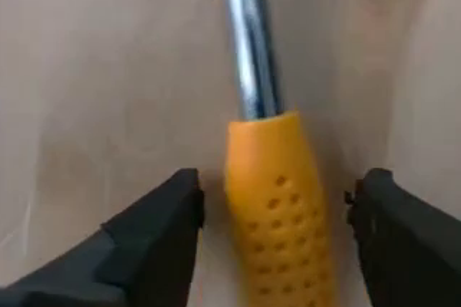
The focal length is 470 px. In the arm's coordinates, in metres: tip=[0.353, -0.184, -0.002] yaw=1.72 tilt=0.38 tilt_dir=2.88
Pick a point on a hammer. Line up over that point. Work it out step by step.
Hammer: pixel (267, 211)
Spot straight below the gripper: (272, 190)
Gap right in the picture ≈ -0.004 m
Gap up in the picture ≈ -0.001 m
Picture right, in the arm's axes = (cos(yaw), sin(yaw)) = (cos(1.72), sin(1.72)) = (-0.149, 0.989)
Picture up, in the arm's axes = (-sin(yaw), cos(yaw)) = (-0.989, -0.149)
Move = gap right × picture right + gap up × picture up = -0.004 × (-0.149, 0.989) + (-0.001) × (-0.989, -0.149) = (0.002, -0.004) m
Goal = tip + move = (0.353, -0.184) + (0.002, -0.004) = (0.355, -0.188) m
Distance to move = √(0.002² + (-0.004)²) = 0.004 m
Lined up to begin with (within 0.02 m)? 0.004 < 0.02, so yes
